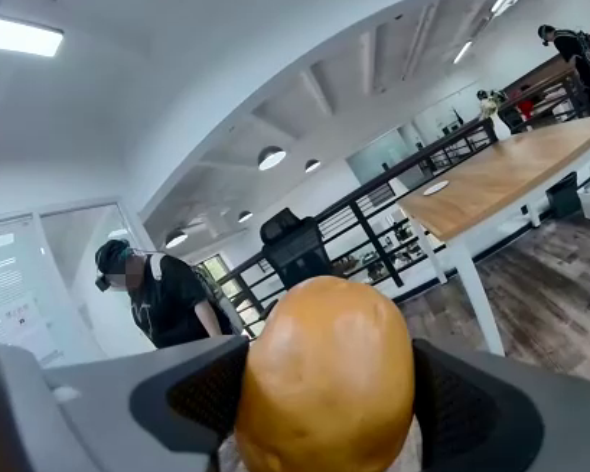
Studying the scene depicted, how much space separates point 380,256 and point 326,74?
4901 mm

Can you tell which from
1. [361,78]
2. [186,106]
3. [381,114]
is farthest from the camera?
[381,114]

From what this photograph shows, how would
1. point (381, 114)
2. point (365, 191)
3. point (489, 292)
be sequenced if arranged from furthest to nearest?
1. point (381, 114)
2. point (365, 191)
3. point (489, 292)

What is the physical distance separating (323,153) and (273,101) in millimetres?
2928

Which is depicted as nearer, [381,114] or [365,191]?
[365,191]

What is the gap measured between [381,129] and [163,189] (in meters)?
6.462

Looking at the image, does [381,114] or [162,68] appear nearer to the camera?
[162,68]

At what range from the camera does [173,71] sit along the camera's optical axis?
199.7 cm

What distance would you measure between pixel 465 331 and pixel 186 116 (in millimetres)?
2985

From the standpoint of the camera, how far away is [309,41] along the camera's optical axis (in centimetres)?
149.7

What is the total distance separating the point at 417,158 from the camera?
148.7 cm

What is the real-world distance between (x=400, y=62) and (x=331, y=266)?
652.2 centimetres

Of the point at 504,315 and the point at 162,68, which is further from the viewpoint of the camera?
the point at 162,68

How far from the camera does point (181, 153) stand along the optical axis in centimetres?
213.5

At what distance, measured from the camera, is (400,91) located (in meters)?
5.609

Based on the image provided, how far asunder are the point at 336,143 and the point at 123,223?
6472 millimetres

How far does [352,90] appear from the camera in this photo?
5675mm

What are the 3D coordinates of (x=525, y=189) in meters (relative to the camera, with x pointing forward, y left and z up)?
(0.470, -0.743, 0.152)

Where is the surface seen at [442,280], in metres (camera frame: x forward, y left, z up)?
(1.508, -1.184, -0.373)

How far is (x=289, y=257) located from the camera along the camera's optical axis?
174.2 cm

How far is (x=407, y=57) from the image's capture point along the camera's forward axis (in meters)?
4.445

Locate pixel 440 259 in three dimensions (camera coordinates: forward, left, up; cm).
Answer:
(164.2, -126.5, -20.8)

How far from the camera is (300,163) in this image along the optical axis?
7386 mm
